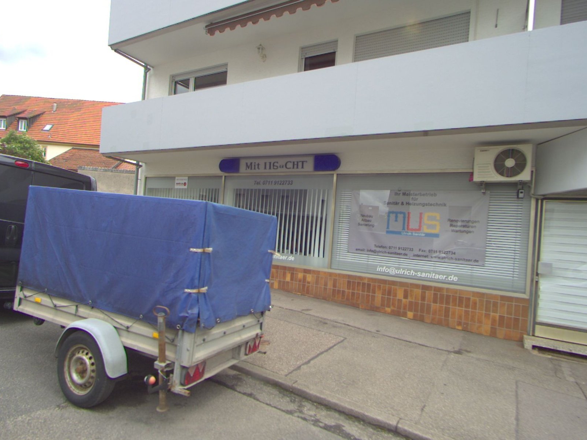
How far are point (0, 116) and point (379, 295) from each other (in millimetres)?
49362

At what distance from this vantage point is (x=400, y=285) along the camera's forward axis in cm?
669

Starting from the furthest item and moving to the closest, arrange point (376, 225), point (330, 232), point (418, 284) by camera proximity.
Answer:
1. point (330, 232)
2. point (376, 225)
3. point (418, 284)

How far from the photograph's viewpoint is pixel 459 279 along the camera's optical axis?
626cm

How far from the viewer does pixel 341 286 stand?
7254mm

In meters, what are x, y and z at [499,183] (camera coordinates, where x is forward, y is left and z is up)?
(5.93, -3.33, 0.56)

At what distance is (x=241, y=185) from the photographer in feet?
28.8

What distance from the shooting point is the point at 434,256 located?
6.49m

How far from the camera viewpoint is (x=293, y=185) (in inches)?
312

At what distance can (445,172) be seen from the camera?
646 centimetres

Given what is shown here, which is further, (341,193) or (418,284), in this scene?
(341,193)

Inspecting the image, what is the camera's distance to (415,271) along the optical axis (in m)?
6.61

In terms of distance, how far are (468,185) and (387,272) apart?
80.3 inches

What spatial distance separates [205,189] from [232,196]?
0.95 m

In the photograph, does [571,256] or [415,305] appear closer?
[571,256]

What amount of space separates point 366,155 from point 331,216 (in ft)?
4.46

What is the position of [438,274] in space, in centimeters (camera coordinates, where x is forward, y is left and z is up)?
(642, -255, -92)

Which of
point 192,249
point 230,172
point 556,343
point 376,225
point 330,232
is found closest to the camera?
point 192,249

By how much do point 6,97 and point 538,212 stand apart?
57.6 m

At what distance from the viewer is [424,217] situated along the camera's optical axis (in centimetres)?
661

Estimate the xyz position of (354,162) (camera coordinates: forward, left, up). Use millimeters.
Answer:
(7312, -1214, 1102)

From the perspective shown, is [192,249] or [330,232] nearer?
[192,249]

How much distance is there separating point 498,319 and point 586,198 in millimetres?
2171
